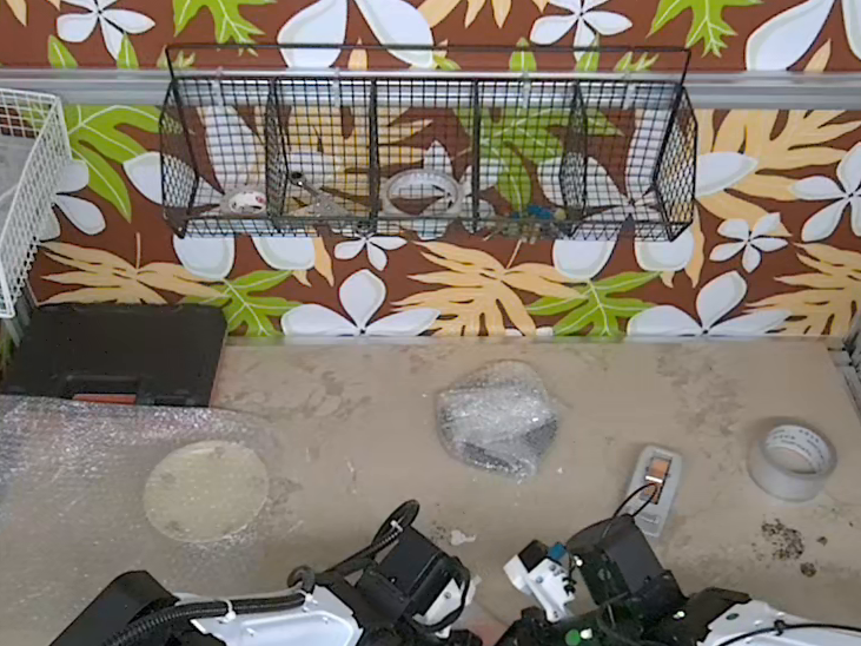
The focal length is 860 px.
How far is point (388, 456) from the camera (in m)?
1.096
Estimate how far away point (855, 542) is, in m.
1.028
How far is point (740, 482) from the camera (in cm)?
108.3
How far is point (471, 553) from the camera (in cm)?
101.2
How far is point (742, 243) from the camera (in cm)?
114.1
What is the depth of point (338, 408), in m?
1.160
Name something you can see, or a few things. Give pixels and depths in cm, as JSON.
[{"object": "black plastic case", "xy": [140, 353], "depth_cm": 121.0}]
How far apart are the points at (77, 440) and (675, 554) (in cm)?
74.6
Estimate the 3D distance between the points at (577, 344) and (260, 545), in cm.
54.5
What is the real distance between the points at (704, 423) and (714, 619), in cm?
53.3
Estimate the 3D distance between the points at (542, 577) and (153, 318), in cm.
67.8
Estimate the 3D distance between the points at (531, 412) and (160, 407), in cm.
46.8
